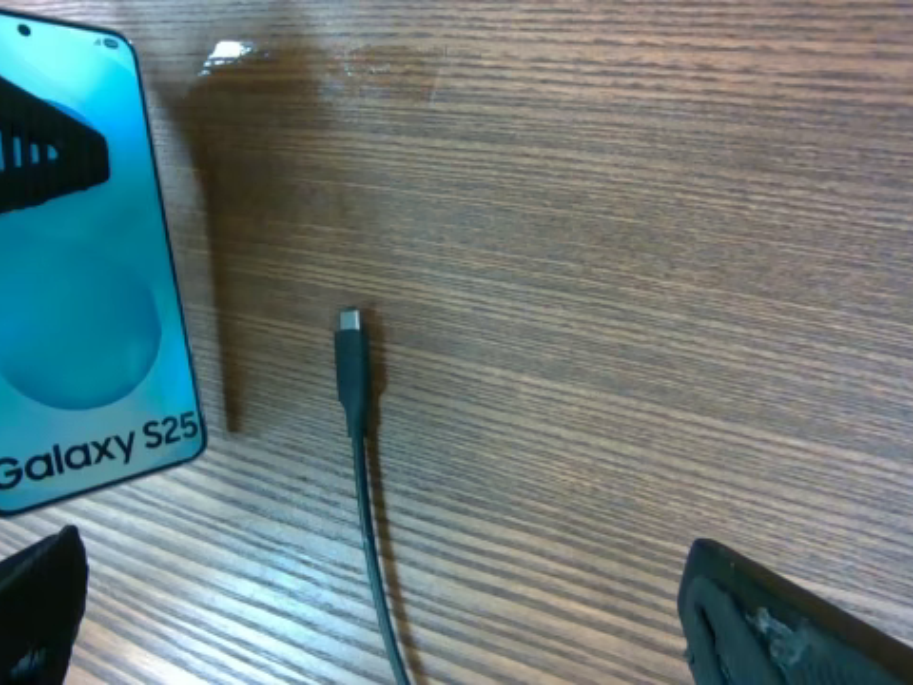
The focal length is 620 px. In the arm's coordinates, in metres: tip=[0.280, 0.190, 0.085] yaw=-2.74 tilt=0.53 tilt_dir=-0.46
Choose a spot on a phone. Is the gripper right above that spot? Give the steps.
Phone: at (54, 286)
Going straight down, the gripper lands at: (500, 446)
Gap right in the picture ≈ -0.123 m
Gap up in the picture ≈ 0.047 m
Picture right, in the arm's axes = (cos(yaw), sin(yaw)) = (cos(-2.74), sin(-2.74)) = (-0.920, -0.391)
Picture up, in the arm's axes = (-sin(yaw), cos(yaw)) = (0.391, -0.920)
Move = gap right · picture right + gap up · picture up = -0.123 · (-0.920, -0.391) + 0.047 · (0.391, -0.920) = (0.132, 0.005) m
Target = tip + move = (0.280, 0.190) + (0.132, 0.005) = (0.412, 0.195) m
Length of the move = √(0.132² + 0.005²) = 0.132 m
Lined up (within 0.02 m)? 0.132 ≥ 0.02, so no
